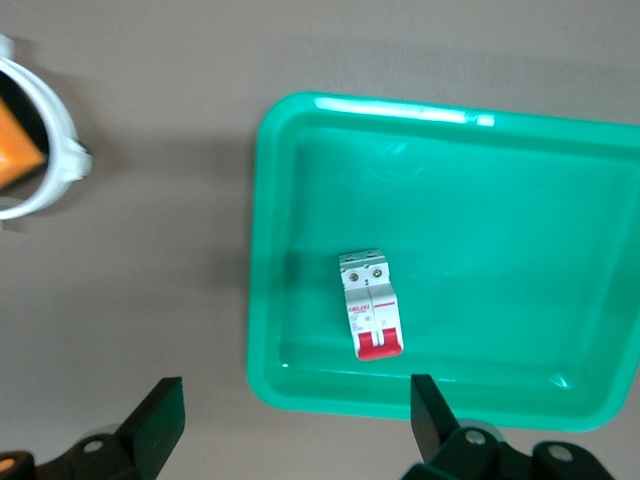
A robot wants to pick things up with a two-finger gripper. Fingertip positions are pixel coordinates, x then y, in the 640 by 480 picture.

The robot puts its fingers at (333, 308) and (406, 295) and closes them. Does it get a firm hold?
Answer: Yes

